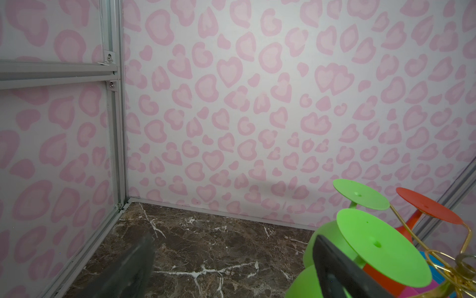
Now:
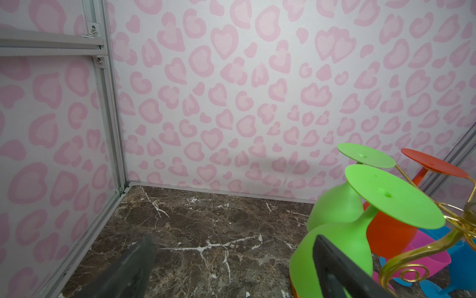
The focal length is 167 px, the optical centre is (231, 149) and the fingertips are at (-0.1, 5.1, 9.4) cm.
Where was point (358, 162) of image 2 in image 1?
[352, 202]
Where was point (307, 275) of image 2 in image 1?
out of view
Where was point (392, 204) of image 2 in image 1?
[380, 256]
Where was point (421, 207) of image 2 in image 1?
[410, 260]
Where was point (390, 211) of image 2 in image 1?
[377, 265]
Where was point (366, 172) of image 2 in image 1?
[357, 217]
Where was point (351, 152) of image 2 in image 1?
[346, 190]
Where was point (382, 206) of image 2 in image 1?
[369, 258]
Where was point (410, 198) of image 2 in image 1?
[399, 249]
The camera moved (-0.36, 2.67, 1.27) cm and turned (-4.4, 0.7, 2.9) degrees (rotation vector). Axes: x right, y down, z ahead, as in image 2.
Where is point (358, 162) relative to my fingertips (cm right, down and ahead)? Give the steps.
Same point in image 1: (352, 202)
Lens distortion: small, but non-square pixels can throw off triangulation
Depth by eye ~ 24.4 cm
Right of the camera ~ 18.7 cm
Down from the camera ~ 1.8 cm
Offset = (right, down, depth) - fingertips = (18.7, 1.8, 24.4) - (-0.1, 5.1, 9.4) = (18.8, -3.3, 15.0) cm
Is that point where the fingertips would close? no
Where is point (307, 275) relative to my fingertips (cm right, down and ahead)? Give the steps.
Same point in image 1: out of view, so can't triangulate
Depth by eye ~ 20.8 cm
Right of the camera ~ 9.5 cm
Down from the camera ~ 14.7 cm
Offset = (right, down, depth) - fingertips = (9.5, 14.7, 20.8) - (-0.1, 5.1, 9.4) = (9.6, 9.6, 11.4) cm
Is that point where the fingertips would close? no
